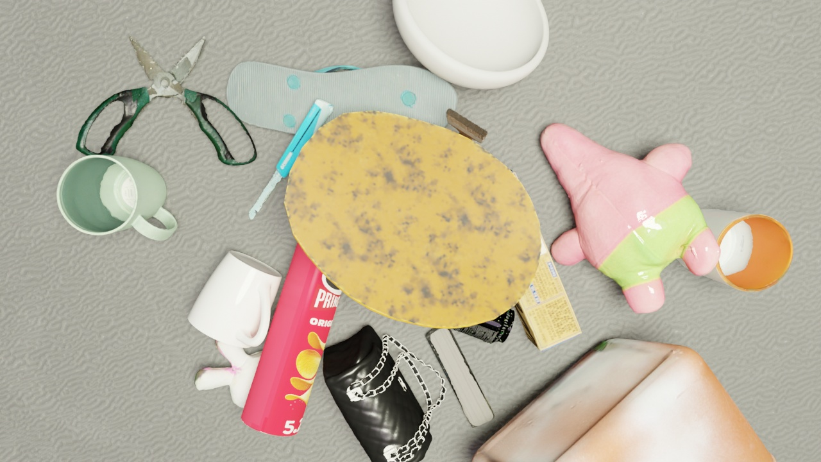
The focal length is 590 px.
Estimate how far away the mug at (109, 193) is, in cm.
65.4
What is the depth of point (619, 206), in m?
0.615
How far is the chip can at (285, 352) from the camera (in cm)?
67.5
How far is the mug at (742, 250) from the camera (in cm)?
66.5
